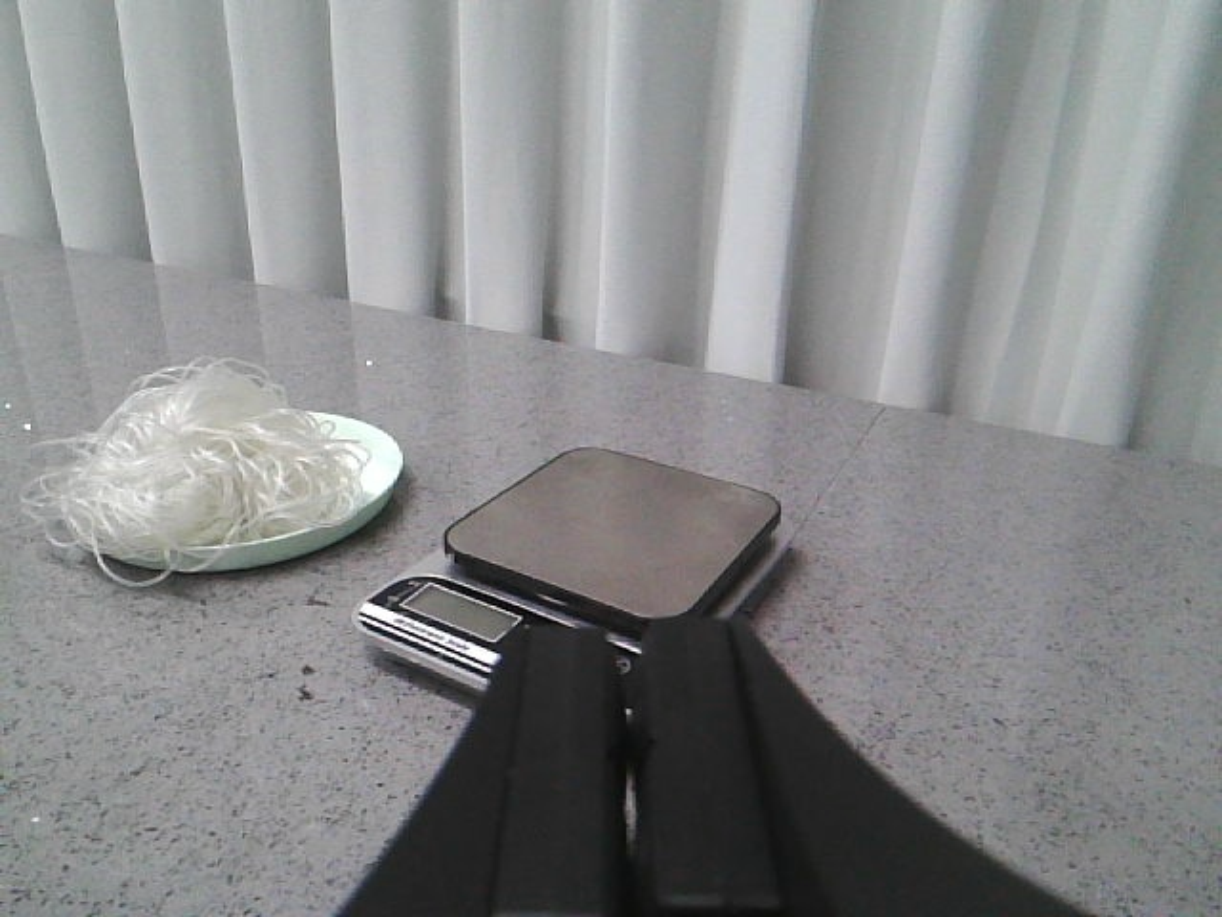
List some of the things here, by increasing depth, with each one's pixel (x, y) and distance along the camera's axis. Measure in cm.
black digital kitchen scale: [610, 541], 45.9 cm
white rice noodle bundle: [203, 453], 48.4 cm
light green plate: [384, 467], 57.8 cm
white curtain: [990, 211], 69.8 cm

